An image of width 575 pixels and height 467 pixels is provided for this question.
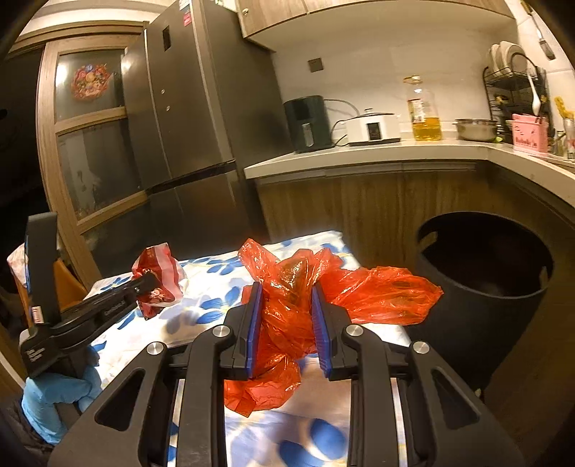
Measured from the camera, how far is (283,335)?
11.6cm

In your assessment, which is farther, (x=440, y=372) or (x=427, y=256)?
(x=427, y=256)

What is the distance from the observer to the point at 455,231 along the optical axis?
0.30 m

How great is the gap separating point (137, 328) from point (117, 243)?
107.3 centimetres

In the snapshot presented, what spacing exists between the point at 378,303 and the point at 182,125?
3.285ft

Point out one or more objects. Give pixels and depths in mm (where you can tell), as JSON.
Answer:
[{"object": "bunched-up red plastic bag", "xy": [377, 295], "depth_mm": 127}, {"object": "black trash bin", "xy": [503, 295]}, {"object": "dark fridge", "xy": [201, 126], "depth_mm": 774}, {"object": "air fryer", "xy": [307, 122], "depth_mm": 1016}, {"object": "kitchen counter", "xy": [359, 158], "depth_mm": 715}, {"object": "white rice cooker", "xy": [374, 128], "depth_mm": 841}]

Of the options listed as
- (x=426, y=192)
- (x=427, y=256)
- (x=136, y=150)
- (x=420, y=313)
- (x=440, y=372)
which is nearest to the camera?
(x=440, y=372)

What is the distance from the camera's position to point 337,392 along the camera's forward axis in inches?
6.58

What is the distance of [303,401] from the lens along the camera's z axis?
166 mm

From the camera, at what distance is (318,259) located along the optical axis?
140 mm

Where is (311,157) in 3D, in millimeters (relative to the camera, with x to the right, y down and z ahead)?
(93, -291, 788)

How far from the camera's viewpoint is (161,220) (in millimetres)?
1178

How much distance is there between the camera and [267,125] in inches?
42.98

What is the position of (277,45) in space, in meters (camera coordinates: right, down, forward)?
(-0.056, -1.173, 0.991)

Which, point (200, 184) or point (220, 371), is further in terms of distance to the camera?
point (200, 184)

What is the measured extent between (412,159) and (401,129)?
0.58 m

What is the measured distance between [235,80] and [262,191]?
561mm

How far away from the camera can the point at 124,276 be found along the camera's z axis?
20.23 inches
